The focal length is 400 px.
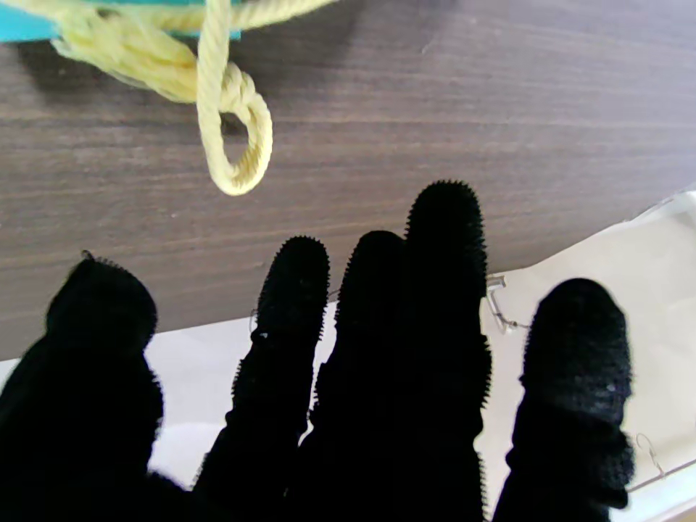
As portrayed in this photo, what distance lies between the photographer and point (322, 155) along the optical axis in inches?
7.04

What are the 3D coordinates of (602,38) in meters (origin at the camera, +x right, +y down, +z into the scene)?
(0.097, -0.085, 0.158)

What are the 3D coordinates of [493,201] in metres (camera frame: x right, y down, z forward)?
(0.101, -0.040, 0.282)

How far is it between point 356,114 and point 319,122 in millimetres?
15

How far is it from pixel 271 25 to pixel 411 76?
57 mm

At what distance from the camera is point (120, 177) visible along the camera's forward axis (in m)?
0.16

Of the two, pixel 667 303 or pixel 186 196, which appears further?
pixel 667 303

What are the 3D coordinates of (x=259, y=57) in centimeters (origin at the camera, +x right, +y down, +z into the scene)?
(-2.7, -6.2, 12.3)

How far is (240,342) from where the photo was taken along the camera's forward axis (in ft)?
1.13

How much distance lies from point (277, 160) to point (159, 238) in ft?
0.27

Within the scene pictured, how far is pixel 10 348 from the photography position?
30.1 centimetres

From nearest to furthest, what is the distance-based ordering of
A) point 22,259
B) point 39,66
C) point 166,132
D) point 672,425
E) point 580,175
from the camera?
point 39,66 → point 166,132 → point 22,259 → point 580,175 → point 672,425

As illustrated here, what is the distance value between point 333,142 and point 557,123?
120 mm

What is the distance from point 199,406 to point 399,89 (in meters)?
0.29

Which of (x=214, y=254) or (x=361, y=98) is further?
(x=214, y=254)

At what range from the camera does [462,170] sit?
22.8 centimetres

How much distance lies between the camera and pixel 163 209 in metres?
0.18

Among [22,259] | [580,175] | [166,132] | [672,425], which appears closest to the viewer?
[166,132]

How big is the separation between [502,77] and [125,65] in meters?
0.14

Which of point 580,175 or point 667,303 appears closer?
point 580,175

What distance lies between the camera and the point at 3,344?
0.29m

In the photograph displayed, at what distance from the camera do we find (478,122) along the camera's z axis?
7.40 inches

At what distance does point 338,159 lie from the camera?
0.18 m
